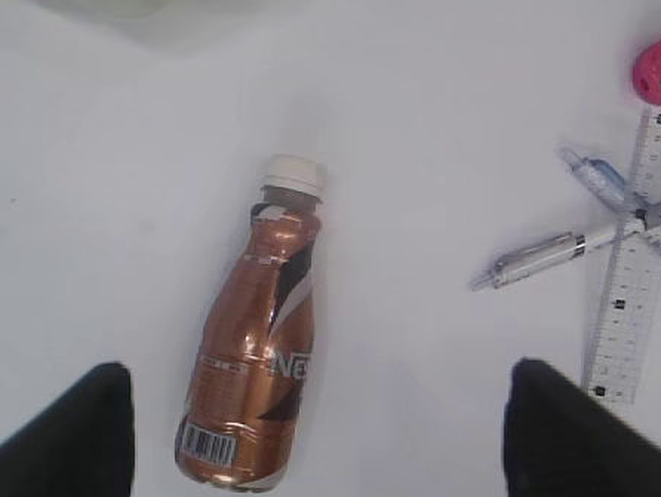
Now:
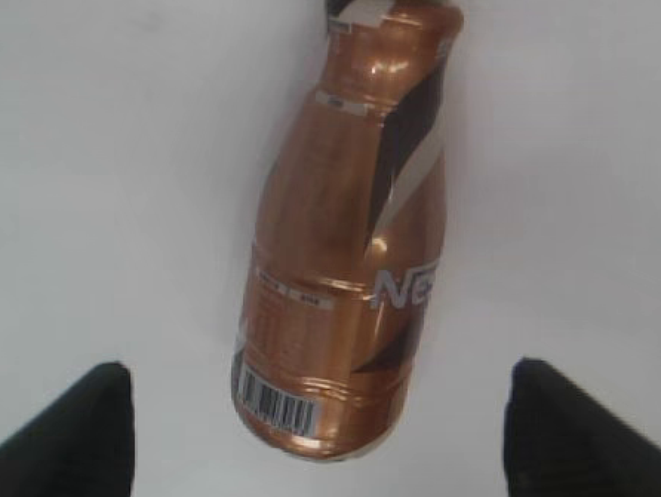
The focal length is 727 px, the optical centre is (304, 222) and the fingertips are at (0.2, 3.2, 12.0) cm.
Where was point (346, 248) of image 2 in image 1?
[257, 335]
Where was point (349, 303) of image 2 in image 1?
[257, 369]
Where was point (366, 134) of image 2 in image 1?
[271, 273]
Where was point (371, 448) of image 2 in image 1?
[267, 487]
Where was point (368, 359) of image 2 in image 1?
[266, 410]
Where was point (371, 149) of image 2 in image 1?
[273, 281]
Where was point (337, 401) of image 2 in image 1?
[246, 439]
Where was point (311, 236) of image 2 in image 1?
[237, 329]
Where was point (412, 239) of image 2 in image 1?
[294, 337]
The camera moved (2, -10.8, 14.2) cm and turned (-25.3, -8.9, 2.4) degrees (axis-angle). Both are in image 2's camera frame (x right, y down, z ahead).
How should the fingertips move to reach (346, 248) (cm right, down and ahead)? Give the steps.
Match in image 1: (257, 335)
Lens distortion: small
Without the rotation = (257, 335) rotated by (25.3, 8.9, -2.4) degrees = (370, 6)
Disparity in y = 6 - 248 = -242 px
Pixels from centre = 6 - 222 = -216 px
Depth = (focal length * move down - pixels from centre * move ahead) / disparity = (727 * (-10.8) - (-216) * 14.2) / (-242) = (-7851.6 - (-3067.2)) / (-242) = -4784.4 / (-242) = 19.8 cm
Right of the camera = (x - centre x) * depth / focal length = (346 - 304) * 19.8 / 727 = 1.1 cm
Down from the camera = (y - centre y) * depth / focal length = (248 - 222) * 19.8 / 727 = 0.7 cm
From the fingertips = (right, down, depth) - fingertips = (1.1, 0.7, 19.8) - (0.2, 3.2, 12.0) = (0.9, -2.5, 7.8) cm
Between the fingers? no
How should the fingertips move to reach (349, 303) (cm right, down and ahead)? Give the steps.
Match in image 1: (257, 369)
Lens distortion: small
Without the rotation = (257, 369) rotated by (25.3, 8.9, -2.4) degrees = (371, 41)
Disparity in y = 41 - 303 = -262 px
Pixels from centre = 41 - 222 = -181 px
Depth = (focal length * move down - pixels from centre * move ahead) / disparity = (727 * (-10.8) - (-181) * 14.2) / (-262) = (-7851.6 - (-2570.2)) / (-262) = -5281.4 / (-262) = 20.2 cm
Right of the camera = (x - centre x) * depth / focal length = (349 - 304) * 20.2 / 727 = 1.3 cm
Down from the camera = (y - centre y) * depth / focal length = (303 - 222) * 20.2 / 727 = 2.3 cm
From the fingertips = (right, down, depth) - fingertips = (1.3, 2.3, 20.2) - (0.2, 3.2, 12.0) = (1.1, -0.9, 8.2) cm
Between the fingers? no
